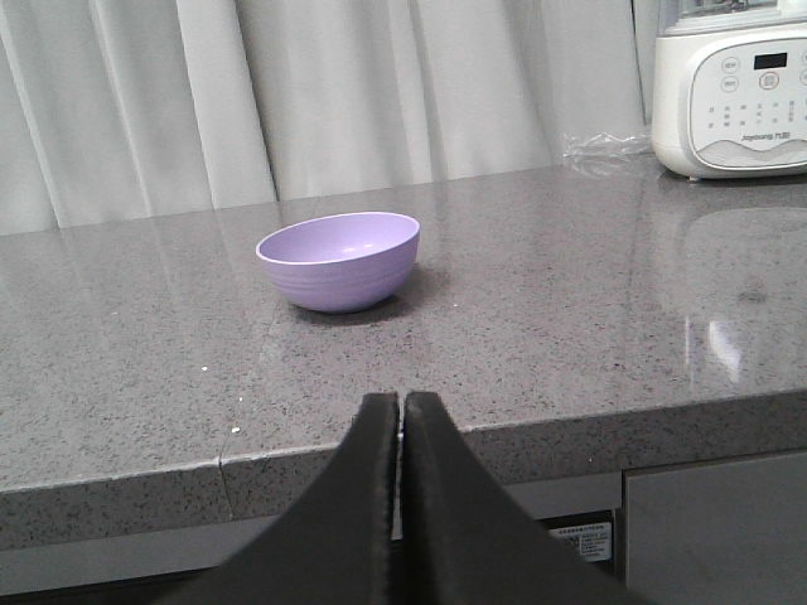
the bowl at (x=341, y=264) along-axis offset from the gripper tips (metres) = 0.326
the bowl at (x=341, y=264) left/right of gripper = left
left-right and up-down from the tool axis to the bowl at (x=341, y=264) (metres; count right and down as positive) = -0.042, 0.078
